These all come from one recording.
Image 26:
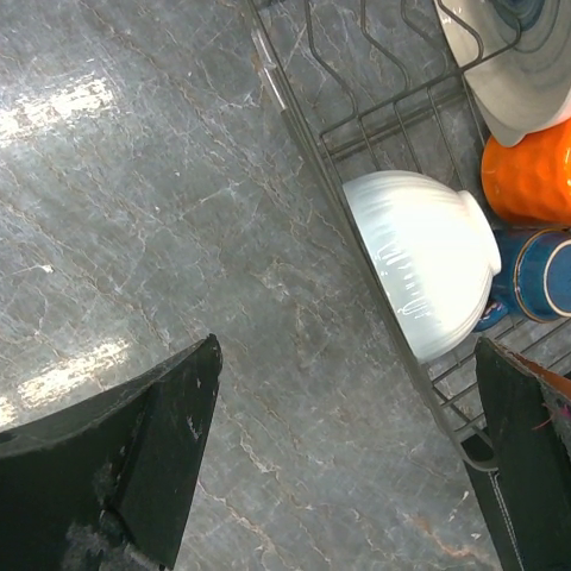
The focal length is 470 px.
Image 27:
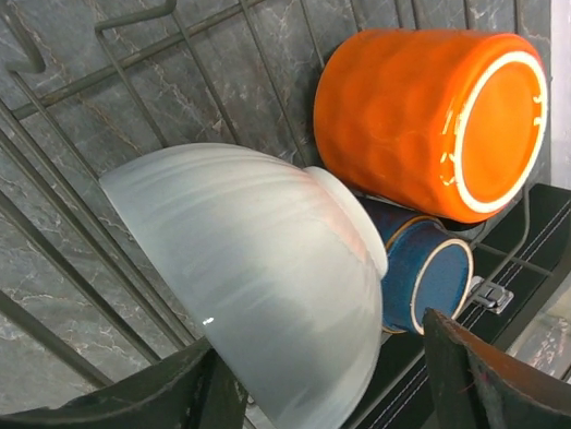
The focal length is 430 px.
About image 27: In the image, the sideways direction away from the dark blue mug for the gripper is left.
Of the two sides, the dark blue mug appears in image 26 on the right.
